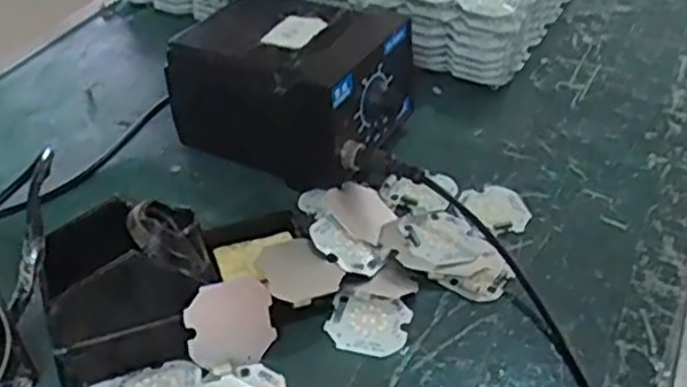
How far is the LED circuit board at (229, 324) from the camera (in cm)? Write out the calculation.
Endpoints: (185, 326), (273, 326)
Physical size ≈ 4.8 cm
Size in pixels = 273 − 185 = 88 px
Focal length ≈ 750 px
Depth = focal length × physical size / size in pixels = 750 × 4.8 / 88 = 40.9 cm
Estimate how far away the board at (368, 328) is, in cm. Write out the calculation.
Endpoints: (325, 322), (407, 340)
Physical size ≈ 4.9 cm
Size in pixels = √((407 − 325)² + (340 − 322)²) = 84 px
Depth = focal length × physical size / size in pixels = 750 × 4.9 / 84 = 43.8 cm
